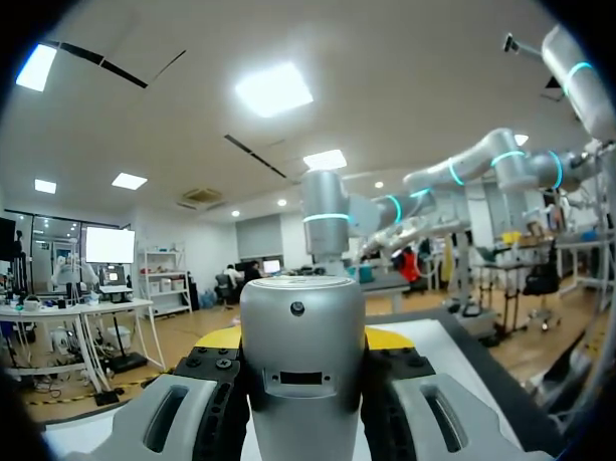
Q: What's the distance to the point at (246, 219) from the camera position?
(A) 19.4 feet (B) 32.3 feet
A: A
Q: distance from camera to the point at (321, 196)?
(A) 1.5 feet (B) 3.1 feet
A: A
Q: What is the depth value of the point at (325, 116)?
(A) 12.6 feet (B) 7.4 feet
A: B
Q: For this photo, is the point at (335, 134) or the point at (377, 165) closer to the camera?
(A) the point at (377, 165) (B) the point at (335, 134)
A: B
Q: Measure the point at (246, 219) to the point at (325, 116), straight line.
(A) 14.0 feet (B) 27.5 feet
A: A
